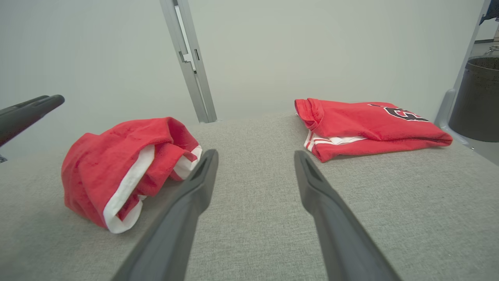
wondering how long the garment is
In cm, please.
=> 16.7 cm
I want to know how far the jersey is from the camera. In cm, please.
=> 31.5 cm
